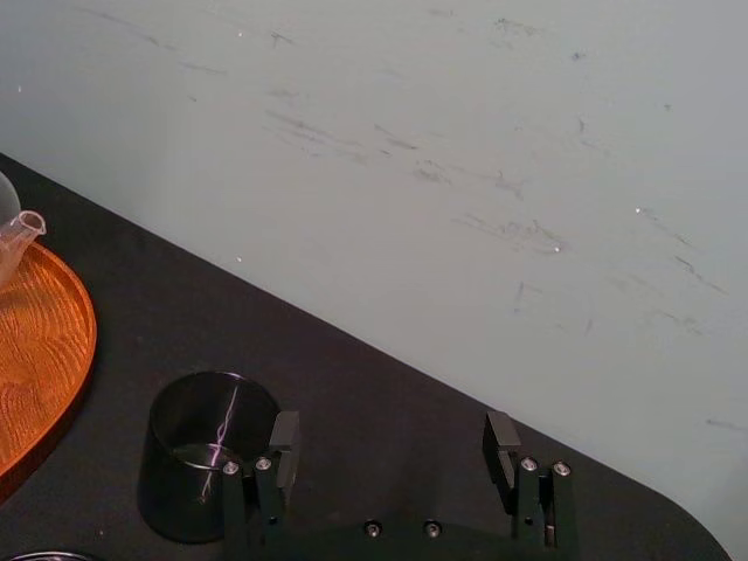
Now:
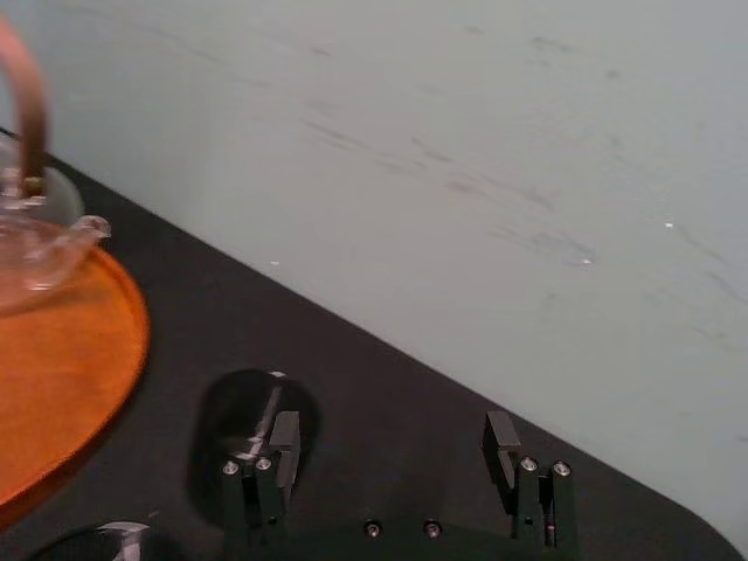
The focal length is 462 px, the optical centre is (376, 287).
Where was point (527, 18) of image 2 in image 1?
out of view
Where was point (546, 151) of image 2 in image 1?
[513, 137]
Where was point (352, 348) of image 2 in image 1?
[320, 346]
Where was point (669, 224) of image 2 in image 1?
[638, 210]
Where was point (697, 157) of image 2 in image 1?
[663, 141]
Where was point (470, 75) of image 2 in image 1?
[434, 59]
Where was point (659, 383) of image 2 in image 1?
[630, 370]
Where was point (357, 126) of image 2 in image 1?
[318, 114]
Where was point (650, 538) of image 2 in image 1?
[624, 525]
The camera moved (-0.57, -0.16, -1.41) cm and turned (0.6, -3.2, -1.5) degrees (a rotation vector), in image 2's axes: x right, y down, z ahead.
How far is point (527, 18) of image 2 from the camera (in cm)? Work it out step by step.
Same point in image 1: out of view, so can't triangulate
Depth ≈ 33.7 cm
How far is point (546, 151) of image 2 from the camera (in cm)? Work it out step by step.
Same point in image 1: (513, 137)
Lens distortion: small
Without the rotation = (513, 137) rotated by (-0.6, 3.2, 1.5) degrees = (545, 144)
Disparity in y = 144 - 151 = -7 px, too small to triangulate
Depth ≈ 36.2 cm
